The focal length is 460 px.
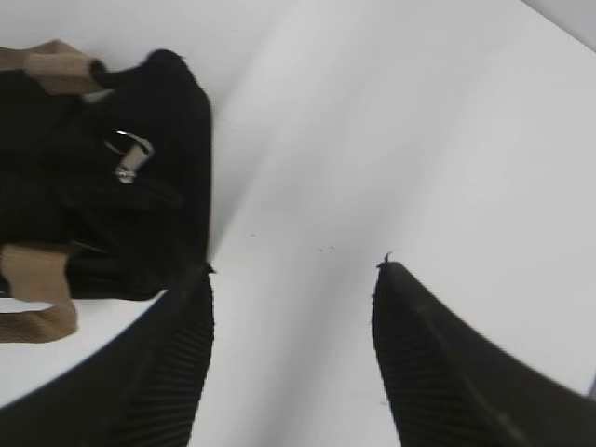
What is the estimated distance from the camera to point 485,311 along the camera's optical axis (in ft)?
1.39

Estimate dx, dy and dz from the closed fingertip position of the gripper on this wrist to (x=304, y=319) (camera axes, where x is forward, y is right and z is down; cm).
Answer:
(28.6, 0.6, 7.6)

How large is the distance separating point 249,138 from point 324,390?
234 millimetres

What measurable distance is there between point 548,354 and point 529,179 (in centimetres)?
16.5

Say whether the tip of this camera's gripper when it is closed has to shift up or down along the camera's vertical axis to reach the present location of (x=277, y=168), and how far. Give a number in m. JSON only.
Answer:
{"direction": "up", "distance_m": 0.059}

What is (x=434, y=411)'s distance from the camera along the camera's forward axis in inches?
3.13

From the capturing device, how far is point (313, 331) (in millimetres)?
408

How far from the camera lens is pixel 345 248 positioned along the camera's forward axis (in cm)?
41.1

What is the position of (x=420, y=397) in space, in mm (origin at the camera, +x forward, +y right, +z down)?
(87, 23, 36)

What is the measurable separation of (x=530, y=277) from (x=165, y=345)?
0.42 meters

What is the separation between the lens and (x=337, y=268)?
41.0cm

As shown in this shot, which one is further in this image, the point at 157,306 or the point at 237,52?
the point at 237,52

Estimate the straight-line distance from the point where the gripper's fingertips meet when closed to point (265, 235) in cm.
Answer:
28.4

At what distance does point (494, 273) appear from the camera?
425 millimetres

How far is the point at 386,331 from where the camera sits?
4.27 inches

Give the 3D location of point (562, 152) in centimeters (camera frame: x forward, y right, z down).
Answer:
(43.1, 24.6, -5.0)

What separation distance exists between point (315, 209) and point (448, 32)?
20.3 cm

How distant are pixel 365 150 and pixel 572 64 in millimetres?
214

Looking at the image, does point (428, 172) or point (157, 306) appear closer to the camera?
point (157, 306)

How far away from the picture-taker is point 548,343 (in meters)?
0.43

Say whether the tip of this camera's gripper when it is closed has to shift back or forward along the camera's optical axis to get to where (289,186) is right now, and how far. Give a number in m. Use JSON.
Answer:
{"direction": "forward", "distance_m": 0.285}

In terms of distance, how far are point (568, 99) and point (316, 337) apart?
1.060 feet

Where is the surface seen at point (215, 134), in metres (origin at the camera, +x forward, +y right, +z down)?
(0.400, -0.074, -0.063)

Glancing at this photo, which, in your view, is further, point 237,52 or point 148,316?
point 237,52

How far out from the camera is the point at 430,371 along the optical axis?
82 mm
